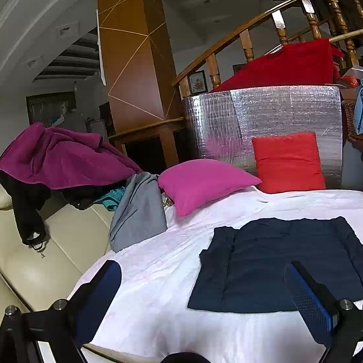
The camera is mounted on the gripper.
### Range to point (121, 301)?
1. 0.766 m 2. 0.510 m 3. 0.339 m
2.

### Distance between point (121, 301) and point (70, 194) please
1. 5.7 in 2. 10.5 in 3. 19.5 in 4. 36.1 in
3.

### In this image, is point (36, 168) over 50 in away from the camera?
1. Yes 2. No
2.

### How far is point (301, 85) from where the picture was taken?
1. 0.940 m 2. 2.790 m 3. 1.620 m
1.

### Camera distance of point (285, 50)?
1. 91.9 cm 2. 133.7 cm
1.

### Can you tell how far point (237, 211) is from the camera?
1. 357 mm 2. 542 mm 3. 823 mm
3.

